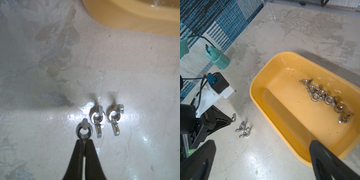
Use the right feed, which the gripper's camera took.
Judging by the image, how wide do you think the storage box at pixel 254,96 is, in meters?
0.168 meters
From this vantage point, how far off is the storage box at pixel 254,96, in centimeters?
29.1 centimeters
